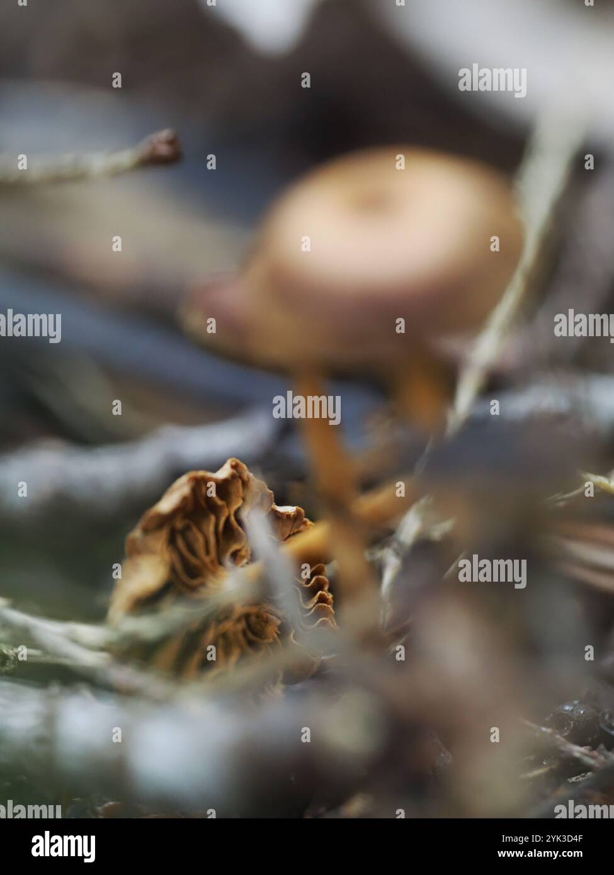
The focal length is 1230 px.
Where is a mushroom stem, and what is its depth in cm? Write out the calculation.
Pixel: (341, 513)
Endpoints: (307, 372), (367, 634)
Size in pixels = √((367 − 307)² + (634 − 372)²) = 269 px
Physical size ≈ 2.2 cm
Depth = focal length × physical size ÷ size in pixels = 1230 × 2.2 ÷ 269 = 10.1 cm
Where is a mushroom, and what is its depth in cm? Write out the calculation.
Pixel: (369, 287)
Endpoints: (302, 423), (460, 161)
Size in pixels = √((460 − 302)² + (423 − 161)²) = 306 px
Physical size ≈ 2.6 cm
Depth = focal length × physical size ÷ size in pixels = 1230 × 2.6 ÷ 306 = 10.5 cm
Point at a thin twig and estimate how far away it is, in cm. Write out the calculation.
Pixel: (537, 219)
Endpoints: (453, 431), (566, 116)
Size in pixels = √((566 − 453)² + (431 − 116)²) = 335 px
Physical size ≈ 3.0 cm
Depth = focal length × physical size ÷ size in pixels = 1230 × 3.0 ÷ 335 = 11.0 cm
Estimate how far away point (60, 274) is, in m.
0.120
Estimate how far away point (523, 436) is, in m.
0.103
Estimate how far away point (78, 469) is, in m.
0.112
